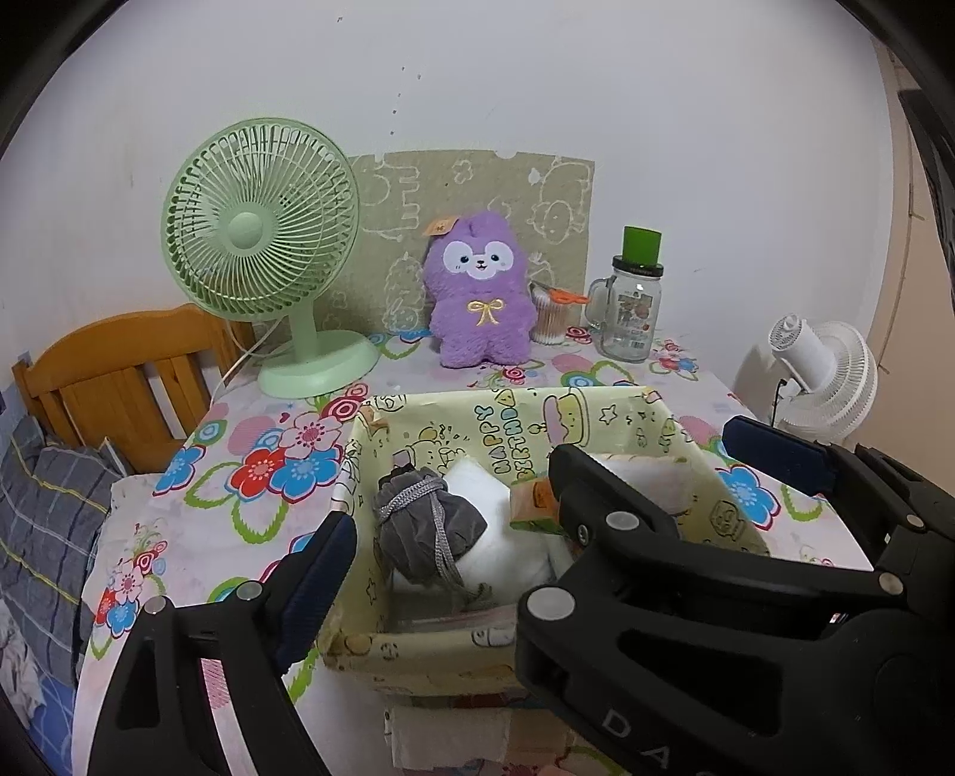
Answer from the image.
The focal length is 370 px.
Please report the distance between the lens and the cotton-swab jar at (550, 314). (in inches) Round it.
20 in
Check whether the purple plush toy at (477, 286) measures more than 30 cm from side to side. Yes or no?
No
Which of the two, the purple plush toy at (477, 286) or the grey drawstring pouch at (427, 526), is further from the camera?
The purple plush toy
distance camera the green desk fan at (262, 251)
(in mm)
273 mm
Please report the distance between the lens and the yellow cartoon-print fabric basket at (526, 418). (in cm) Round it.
24 cm
